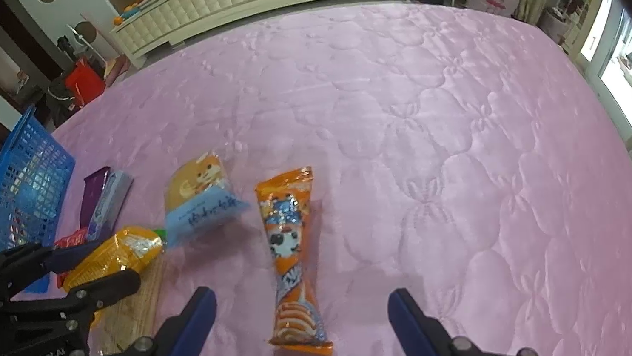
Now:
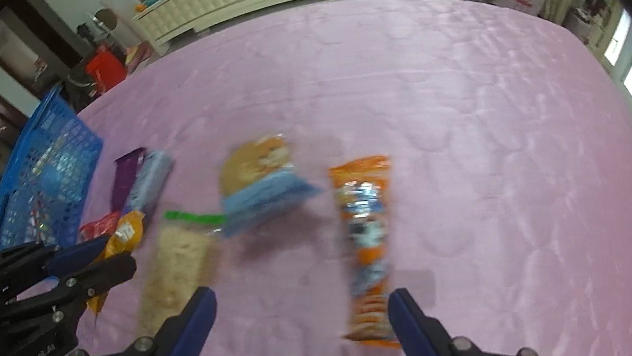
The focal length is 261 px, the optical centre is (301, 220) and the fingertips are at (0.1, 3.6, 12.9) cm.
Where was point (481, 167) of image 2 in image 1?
[415, 171]
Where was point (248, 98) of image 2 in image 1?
[200, 116]
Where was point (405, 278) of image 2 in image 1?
[329, 285]
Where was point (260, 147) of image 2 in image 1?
[200, 165]
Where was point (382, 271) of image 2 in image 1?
[295, 279]
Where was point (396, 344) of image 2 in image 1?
[323, 349]
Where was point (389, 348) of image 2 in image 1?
[312, 353]
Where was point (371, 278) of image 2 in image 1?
[286, 286]
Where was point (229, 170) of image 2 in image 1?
[173, 187]
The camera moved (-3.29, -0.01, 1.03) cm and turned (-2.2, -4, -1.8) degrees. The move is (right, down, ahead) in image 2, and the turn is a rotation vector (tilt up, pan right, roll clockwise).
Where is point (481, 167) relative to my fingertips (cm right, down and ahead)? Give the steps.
Match in image 1: (415, 171)
Lens distortion: too large to triangulate
Depth ≈ 14.4 cm
Right of the camera ≈ 12.2 cm
Down from the camera ≈ -3.6 cm
Offset = (right, down, depth) - fingertips = (12.2, -3.6, 14.4) - (0.1, 3.6, 12.9) = (12.1, -7.2, 1.5) cm
Between the fingers? no
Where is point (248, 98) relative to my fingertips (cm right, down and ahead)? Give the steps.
Match in image 1: (200, 116)
Lens distortion: too large to triangulate
Depth ≈ 22.1 cm
Right of the camera ≈ -5.0 cm
Down from the camera ≈ -11.5 cm
Offset = (right, down, depth) - fingertips = (-5.0, -11.5, 22.1) - (0.1, 3.6, 12.9) = (-5.1, -15.1, 9.2) cm
Between the fingers? no
